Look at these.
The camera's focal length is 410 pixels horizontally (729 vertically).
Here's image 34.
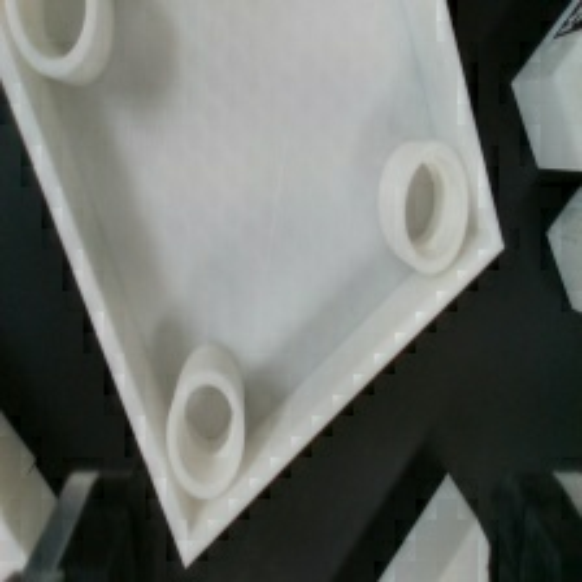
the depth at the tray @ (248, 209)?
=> 19.7cm
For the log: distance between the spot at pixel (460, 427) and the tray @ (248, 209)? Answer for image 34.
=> 13.4cm
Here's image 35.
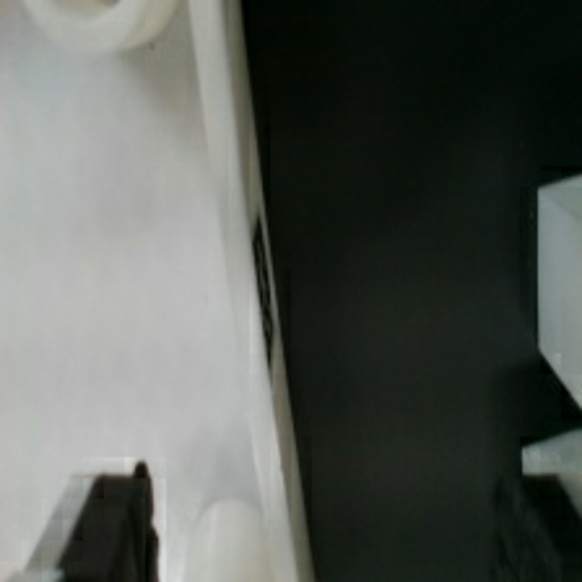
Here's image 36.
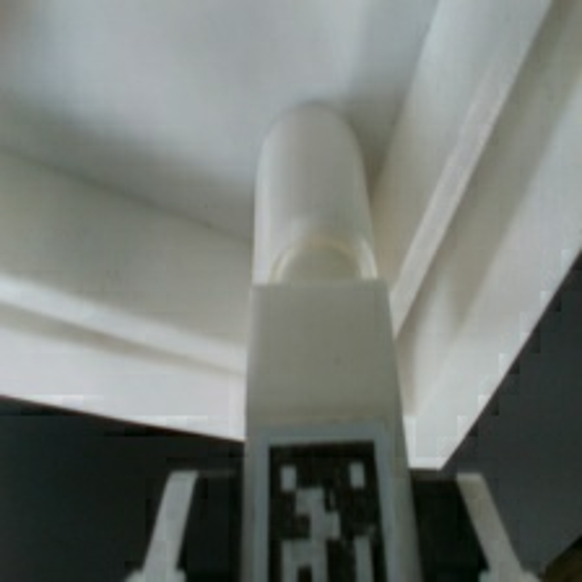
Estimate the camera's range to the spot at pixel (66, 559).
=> 23.5cm
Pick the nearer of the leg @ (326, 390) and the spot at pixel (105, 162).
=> the leg @ (326, 390)
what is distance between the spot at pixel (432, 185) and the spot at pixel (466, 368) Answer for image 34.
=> 6.3cm
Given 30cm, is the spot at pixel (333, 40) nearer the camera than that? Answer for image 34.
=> yes
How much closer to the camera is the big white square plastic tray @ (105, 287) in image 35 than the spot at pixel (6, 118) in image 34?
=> 5.7cm
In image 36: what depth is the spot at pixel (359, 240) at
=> 9.5cm
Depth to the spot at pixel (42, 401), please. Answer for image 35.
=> 13.1cm
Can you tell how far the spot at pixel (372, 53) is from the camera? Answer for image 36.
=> 10.8cm
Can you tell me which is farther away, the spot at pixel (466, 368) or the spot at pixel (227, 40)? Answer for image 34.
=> the spot at pixel (466, 368)
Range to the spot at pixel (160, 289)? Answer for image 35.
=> 12.3cm
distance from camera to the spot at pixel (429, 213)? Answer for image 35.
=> 12.1cm
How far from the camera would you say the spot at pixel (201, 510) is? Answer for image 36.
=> 7.4cm
